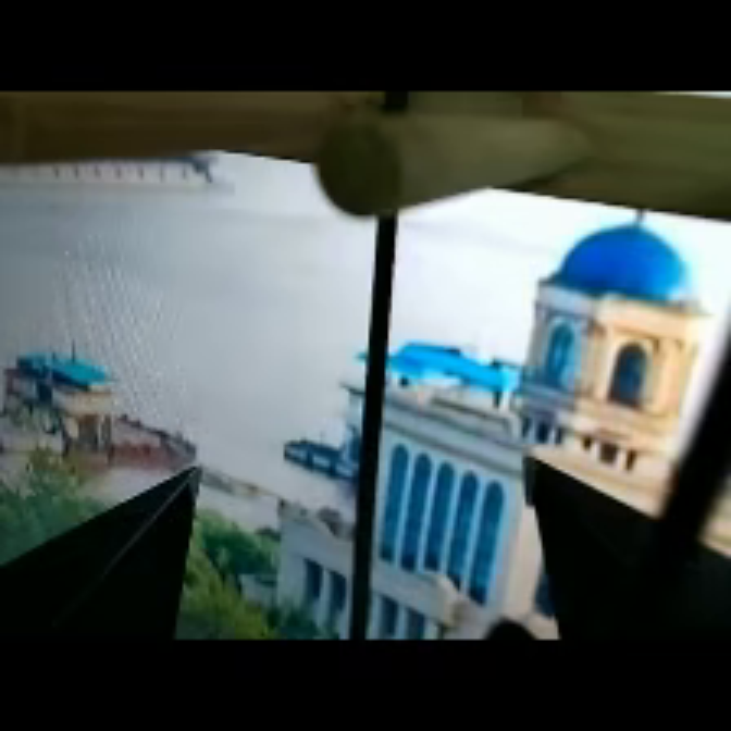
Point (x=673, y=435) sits 6.3 in from the camera.
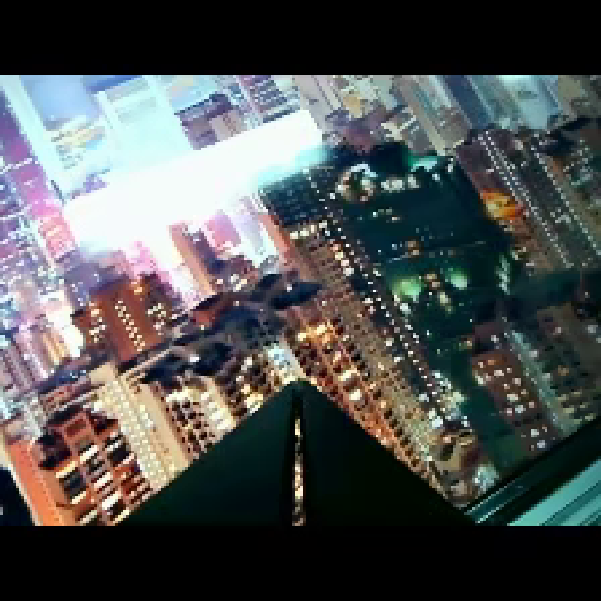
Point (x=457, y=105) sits 21.1 in from the camera.
